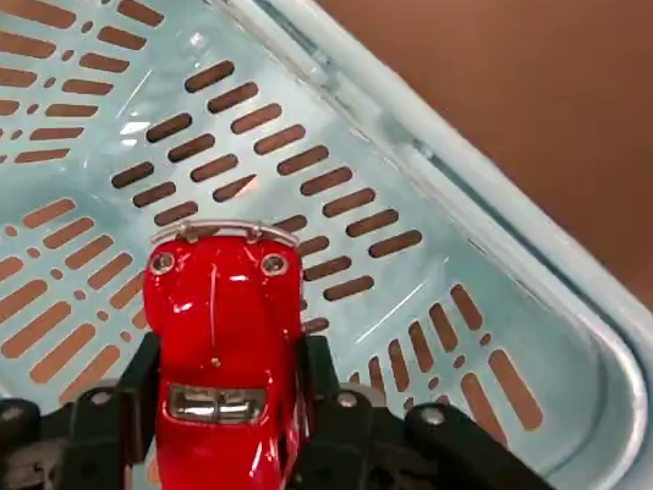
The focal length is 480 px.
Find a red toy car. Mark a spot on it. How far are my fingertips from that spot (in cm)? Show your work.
Where the fingertips would meet: pixel (238, 357), depth ≈ 15.6 cm
Red toy car: pixel (221, 279), depth ≈ 12.9 cm
Ahead = object depth - fingertip depth = 12.9 - 15.6 = -2.7 cm
Right of the fingertips ≈ -0.3 cm
Down from the fingertips ≈ -3.0 cm
Total distance = √(ahead² + right² + down²) = √((-2.7)² + (-0.3)² + (-3.0)²) = 4.0 cm
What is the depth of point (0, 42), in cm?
21.2
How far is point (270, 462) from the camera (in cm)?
12.1
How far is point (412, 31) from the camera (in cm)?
30.0
